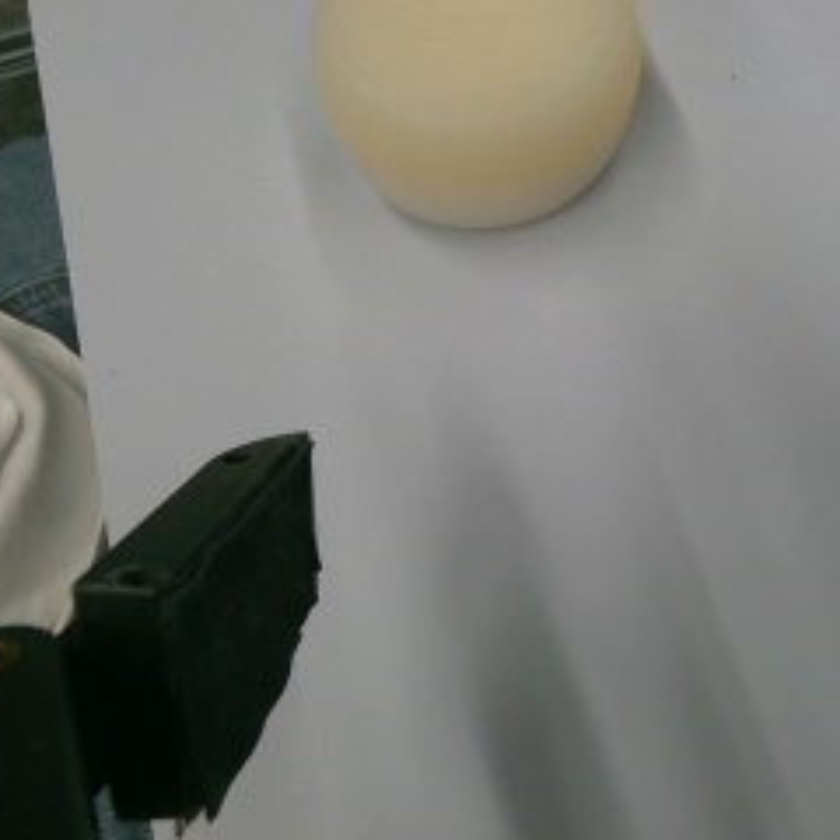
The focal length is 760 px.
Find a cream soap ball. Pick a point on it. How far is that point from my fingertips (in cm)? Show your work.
Where the fingertips would meet: at (580, 463), depth ≈ 11.2 cm
Cream soap ball: at (477, 89), depth ≈ 13.4 cm
Ahead = object depth − fingertip depth = 13.4 − 11.2 = 2.2 cm
Right of the fingertips ≈ -1.6 cm
Down from the fingertips ≈ -6.5 cm
Straight-line distance = √(ahead² + right² + down²) = √(2.2² + (-1.6)² + (-6.5)²) = 7.0 cm
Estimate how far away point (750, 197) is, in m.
0.167
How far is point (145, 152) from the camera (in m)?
0.182
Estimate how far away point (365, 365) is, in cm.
16.0
